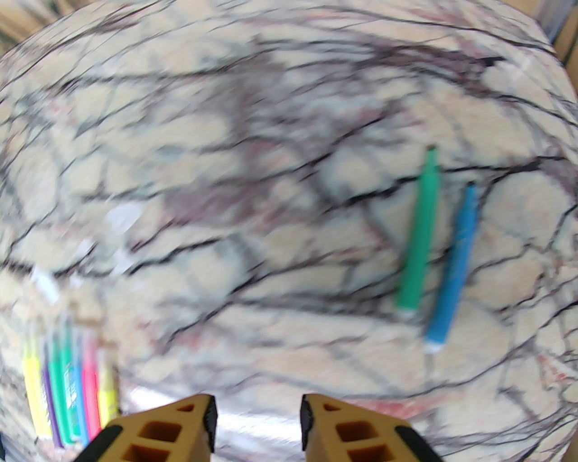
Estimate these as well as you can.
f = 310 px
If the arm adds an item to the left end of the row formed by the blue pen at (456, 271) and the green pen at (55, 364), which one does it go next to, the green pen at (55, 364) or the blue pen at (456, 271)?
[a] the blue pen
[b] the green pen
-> b
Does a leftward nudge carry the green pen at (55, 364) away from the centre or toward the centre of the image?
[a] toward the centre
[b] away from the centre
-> b
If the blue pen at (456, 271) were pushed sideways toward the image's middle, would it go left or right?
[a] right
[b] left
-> b
